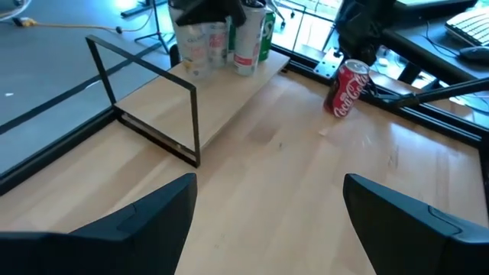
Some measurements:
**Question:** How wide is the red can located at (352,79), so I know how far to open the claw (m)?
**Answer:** roughly 0.063 metres

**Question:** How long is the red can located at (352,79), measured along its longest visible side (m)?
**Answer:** It measures roughly 0.126 metres.

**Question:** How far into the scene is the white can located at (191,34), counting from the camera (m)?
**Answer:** Estimated at 0.450 metres.

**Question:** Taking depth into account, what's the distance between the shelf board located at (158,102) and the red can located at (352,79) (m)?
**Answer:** ~0.398 metres

